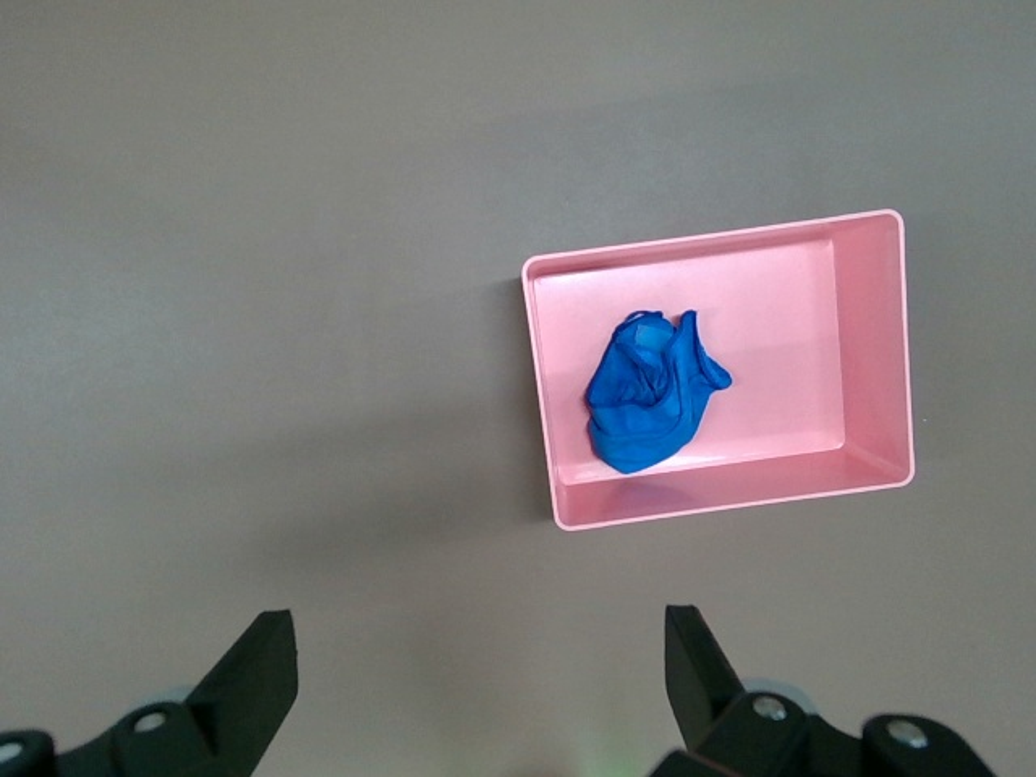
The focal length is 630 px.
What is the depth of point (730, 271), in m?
0.62
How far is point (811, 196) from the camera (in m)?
0.61
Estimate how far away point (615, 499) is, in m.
0.60
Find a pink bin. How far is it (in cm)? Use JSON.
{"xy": [800, 303], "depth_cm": 62.2}
